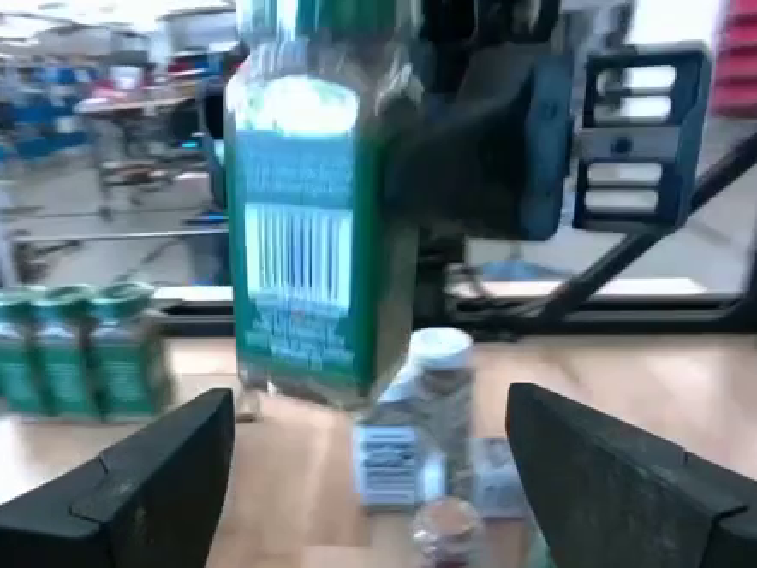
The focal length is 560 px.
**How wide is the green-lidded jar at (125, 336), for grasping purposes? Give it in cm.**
Looks like 5.3 centimetres.

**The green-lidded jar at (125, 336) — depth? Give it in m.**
It's roughly 0.409 metres from the lens.

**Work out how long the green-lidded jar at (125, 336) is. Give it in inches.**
About 4.1 inches, I think.

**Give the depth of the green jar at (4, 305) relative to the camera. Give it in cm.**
41.6 centimetres or so.

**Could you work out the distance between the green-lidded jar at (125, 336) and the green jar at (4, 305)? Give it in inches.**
roughly 3.9 inches

